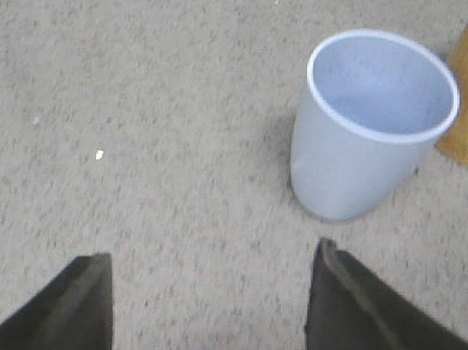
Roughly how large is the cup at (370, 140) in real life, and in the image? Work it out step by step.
Real size ≈ 10.9 cm
Edge pixels: (354, 216), (394, 34)
Size in the image = √((394 − 354)² + (216 − 34)²) = 186 px
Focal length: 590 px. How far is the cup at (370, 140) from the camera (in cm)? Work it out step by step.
Depth = focal length × real size / size in the image = 590 × 10.9 / 186 = 34.6 cm
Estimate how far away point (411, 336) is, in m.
0.083
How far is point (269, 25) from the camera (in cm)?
48.1
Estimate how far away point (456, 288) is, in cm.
35.4
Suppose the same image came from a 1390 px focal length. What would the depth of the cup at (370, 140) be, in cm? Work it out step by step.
Depth = focal length × real size / size in the image = 1390 × 10.9 / 186 = 81.5 cm
